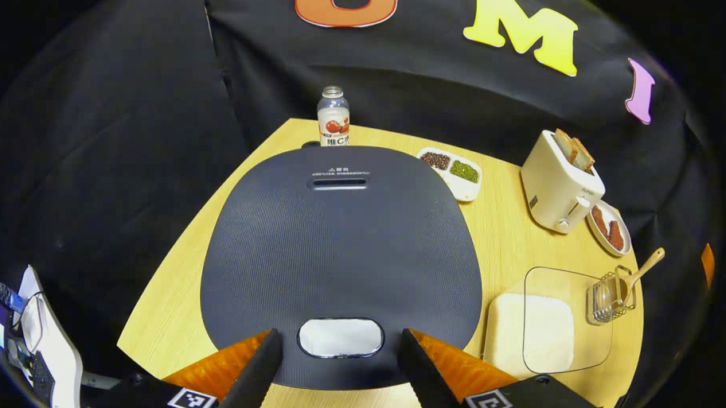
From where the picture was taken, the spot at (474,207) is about 46.0 cm away.
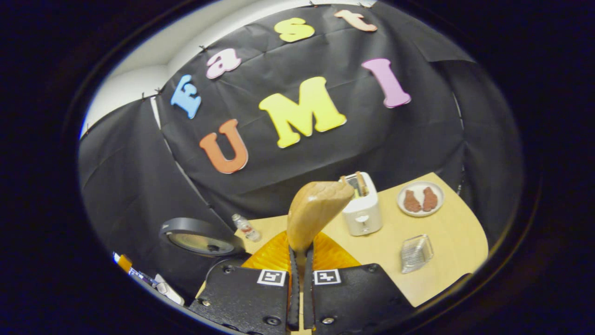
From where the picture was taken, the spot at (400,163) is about 67.7 cm away.
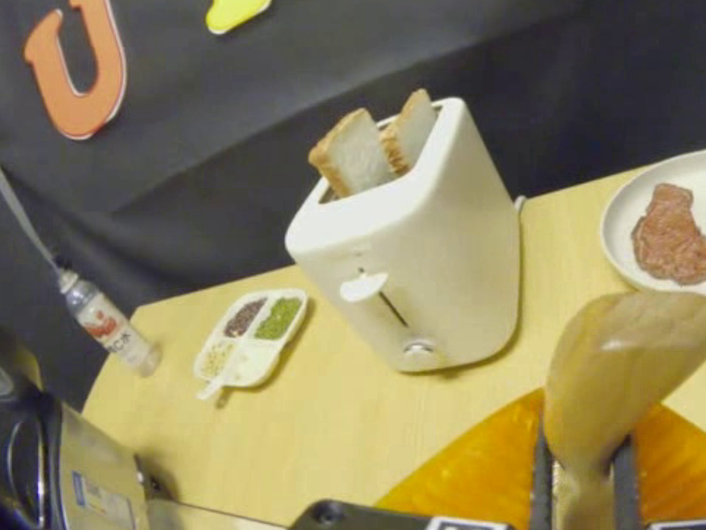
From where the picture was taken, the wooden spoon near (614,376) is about 7.7 cm away.
